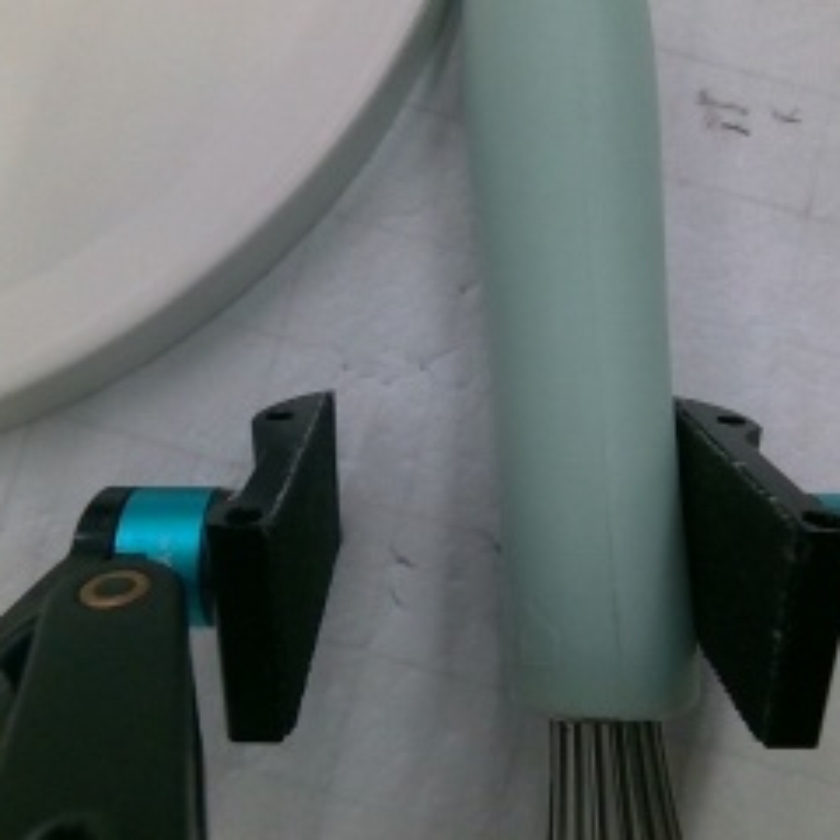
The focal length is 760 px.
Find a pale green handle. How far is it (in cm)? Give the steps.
Position in the image: (561, 57)
Edge pixels: (496, 364), (667, 352)
Apparent size = √((667 - 496)² + (364 - 352)²) = 171 px
True size ≈ 2.1 cm
Distance = focal length · true size / apparent size = 760 · 2.1 / 171 = 9.3 cm
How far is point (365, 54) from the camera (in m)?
0.10
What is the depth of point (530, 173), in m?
0.09
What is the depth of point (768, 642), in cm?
6.9
